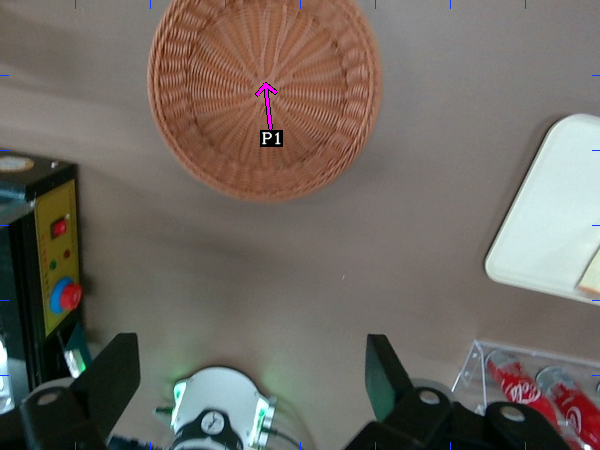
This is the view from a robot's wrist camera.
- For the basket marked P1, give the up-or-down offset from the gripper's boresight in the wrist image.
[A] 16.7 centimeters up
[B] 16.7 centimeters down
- [A] 16.7 centimeters up
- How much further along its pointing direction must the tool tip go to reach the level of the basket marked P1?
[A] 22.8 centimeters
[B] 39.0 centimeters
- [B] 39.0 centimeters
